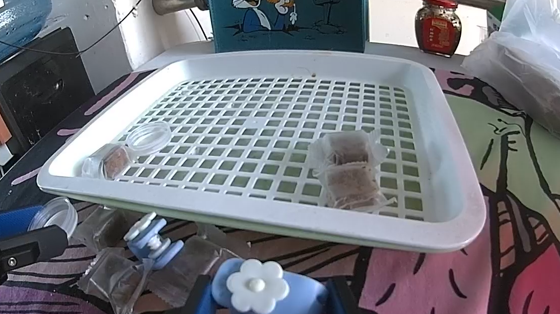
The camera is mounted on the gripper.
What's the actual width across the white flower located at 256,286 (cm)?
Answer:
2.2 cm
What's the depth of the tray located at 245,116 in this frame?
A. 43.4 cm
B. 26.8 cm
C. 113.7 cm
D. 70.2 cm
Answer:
B.
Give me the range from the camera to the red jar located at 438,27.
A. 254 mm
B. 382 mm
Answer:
B.
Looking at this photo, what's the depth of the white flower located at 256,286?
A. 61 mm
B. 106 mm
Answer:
B.
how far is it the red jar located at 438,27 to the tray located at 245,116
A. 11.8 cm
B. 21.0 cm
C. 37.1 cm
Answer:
C.
